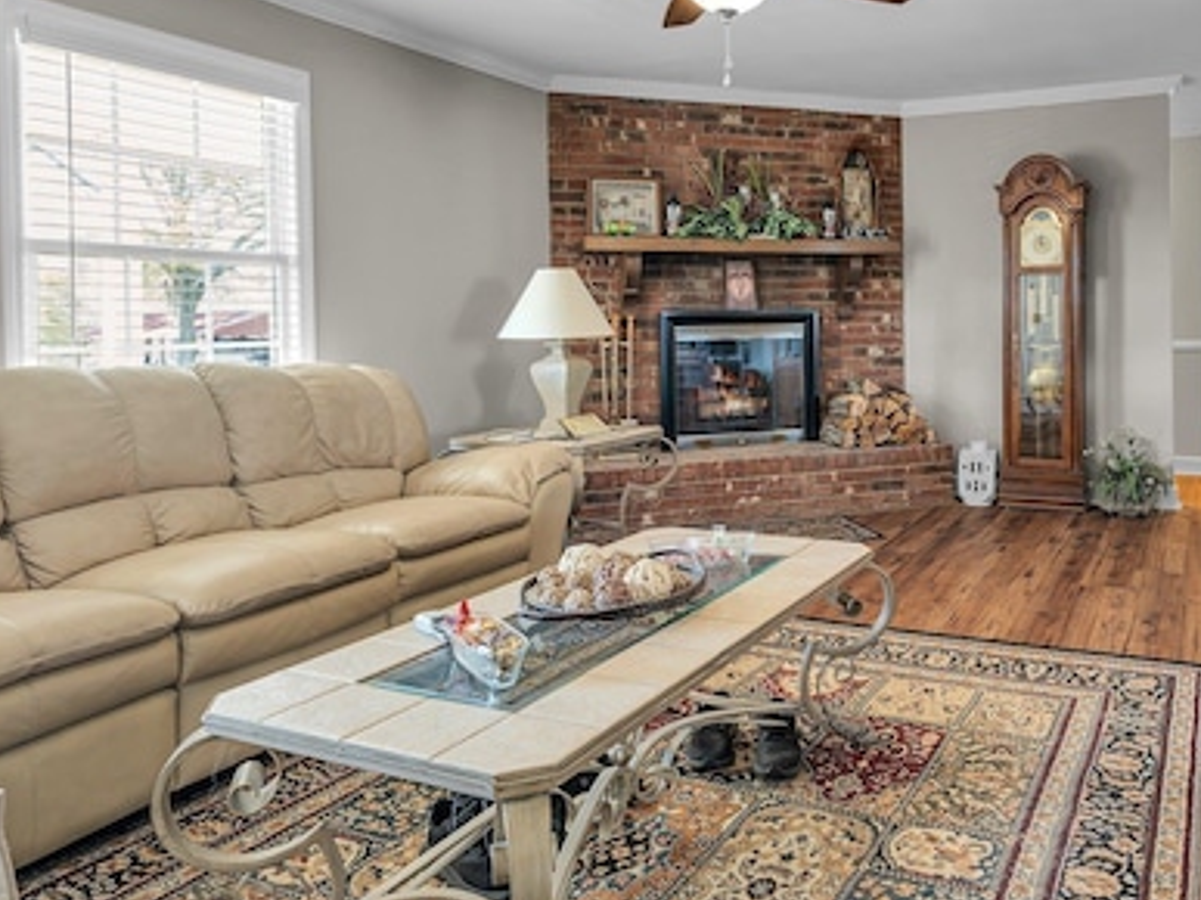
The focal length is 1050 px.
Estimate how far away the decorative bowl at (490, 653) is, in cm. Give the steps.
Edge pixels: (443, 641), (529, 641)
Actual size ≈ 15.0 cm
Apparent size = 529 - 443 = 86 px
Distance from the camera = focal length × actual size / apparent size = 1050 × 15.0 / 86 = 183.1 cm
